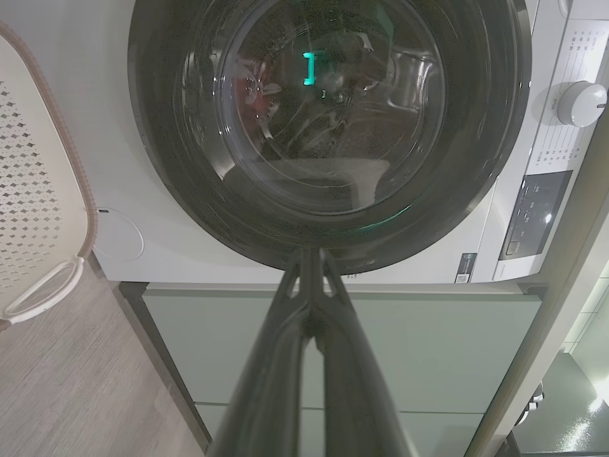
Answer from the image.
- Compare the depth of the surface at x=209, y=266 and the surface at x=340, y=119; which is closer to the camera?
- The surface at x=340, y=119.
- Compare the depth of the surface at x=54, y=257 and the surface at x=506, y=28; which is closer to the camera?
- The surface at x=506, y=28.
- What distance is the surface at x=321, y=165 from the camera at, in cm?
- About 46.8 centimetres.
